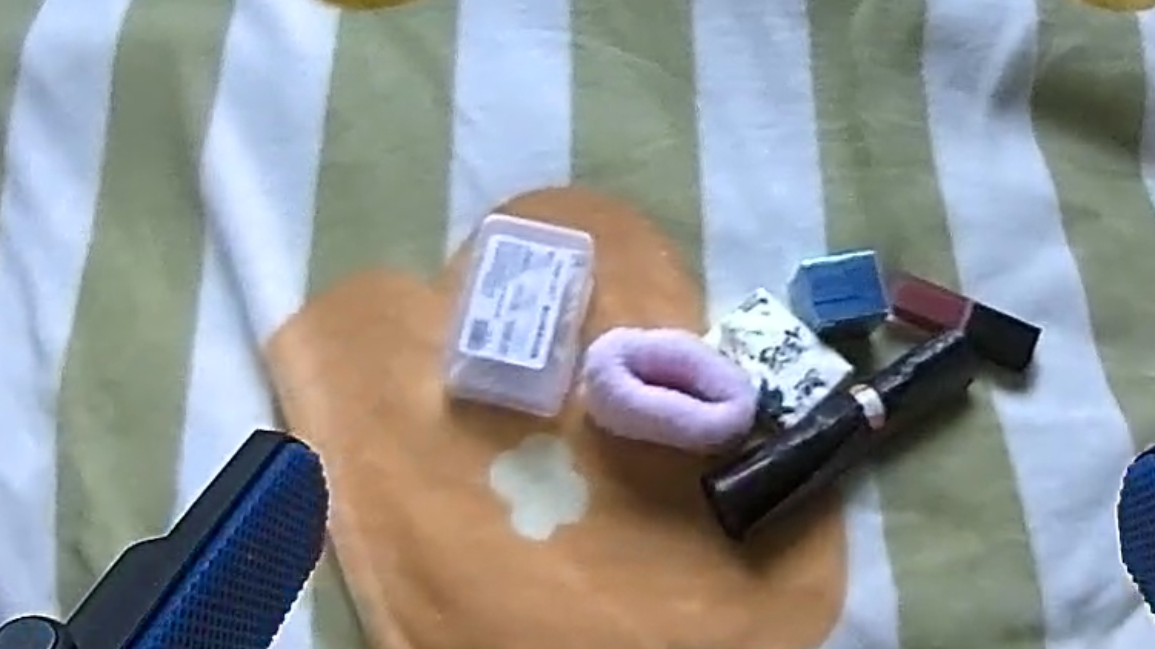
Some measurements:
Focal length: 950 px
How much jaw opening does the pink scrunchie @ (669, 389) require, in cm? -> Around 5.1 cm across.
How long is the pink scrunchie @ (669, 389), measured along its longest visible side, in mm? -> Somewhere around 79 mm.
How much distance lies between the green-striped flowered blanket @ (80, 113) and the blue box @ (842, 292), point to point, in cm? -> I'd say 45.4 cm.
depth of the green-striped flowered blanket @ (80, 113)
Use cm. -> The depth is 47.3 cm.
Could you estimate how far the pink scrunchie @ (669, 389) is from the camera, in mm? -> Its depth is about 418 mm.
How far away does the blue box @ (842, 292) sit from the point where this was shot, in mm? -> Looks like 466 mm.
